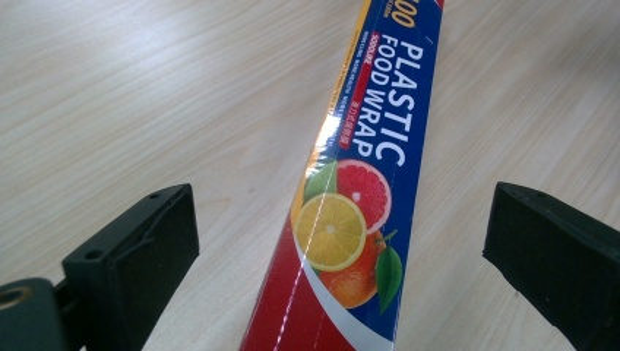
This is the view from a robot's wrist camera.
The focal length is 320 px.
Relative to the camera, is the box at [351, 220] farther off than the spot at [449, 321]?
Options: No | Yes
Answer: No
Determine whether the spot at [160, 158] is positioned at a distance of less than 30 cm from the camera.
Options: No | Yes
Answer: Yes
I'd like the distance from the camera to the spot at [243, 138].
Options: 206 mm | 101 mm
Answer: 206 mm
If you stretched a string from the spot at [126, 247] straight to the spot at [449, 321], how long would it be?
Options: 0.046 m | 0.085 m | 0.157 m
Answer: 0.157 m
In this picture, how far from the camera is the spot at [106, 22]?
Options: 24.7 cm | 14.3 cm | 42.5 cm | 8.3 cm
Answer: 24.7 cm
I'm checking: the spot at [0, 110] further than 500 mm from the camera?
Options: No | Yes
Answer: No
